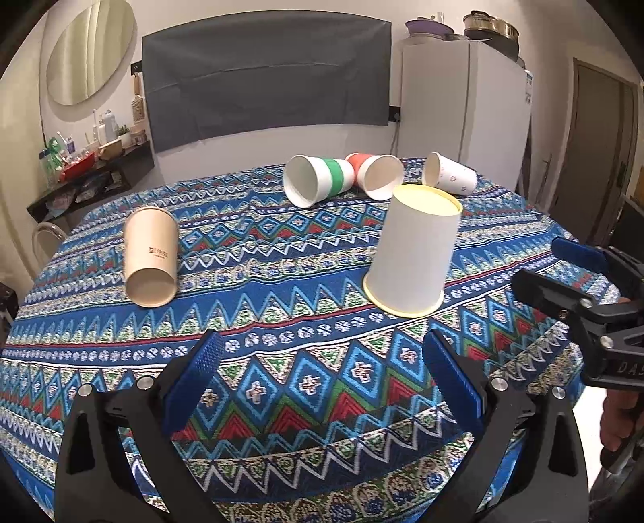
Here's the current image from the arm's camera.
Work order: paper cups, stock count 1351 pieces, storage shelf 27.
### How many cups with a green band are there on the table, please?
Just one

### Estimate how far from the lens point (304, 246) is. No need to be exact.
~27 centimeters

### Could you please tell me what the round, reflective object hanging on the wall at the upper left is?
It is a mirror.

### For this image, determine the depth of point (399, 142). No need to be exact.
~118 centimeters

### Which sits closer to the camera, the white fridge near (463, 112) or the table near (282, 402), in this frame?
the table

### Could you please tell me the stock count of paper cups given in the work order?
The stock count of paper cups is 1351 pieces.

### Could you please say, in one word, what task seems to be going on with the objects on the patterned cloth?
Stacking

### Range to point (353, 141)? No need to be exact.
~114 centimeters

